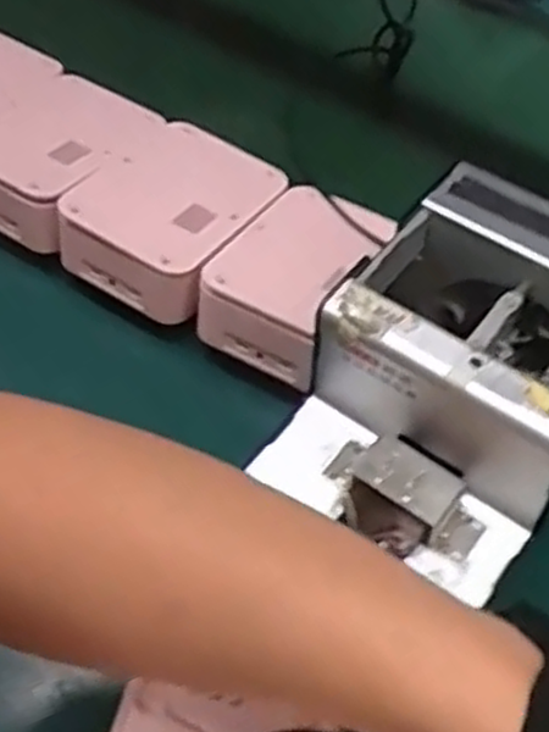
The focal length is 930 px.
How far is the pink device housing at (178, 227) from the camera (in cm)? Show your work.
Edge pixels: (214, 136), (102, 291)
True size ~ 12.3 cm
Size in the image = sqrt((214 - 102)**2 + (291 - 136)**2) = 191 px
Depth = focal length * true size / size in the image = 930 * 12.3 / 191 = 59.9 cm
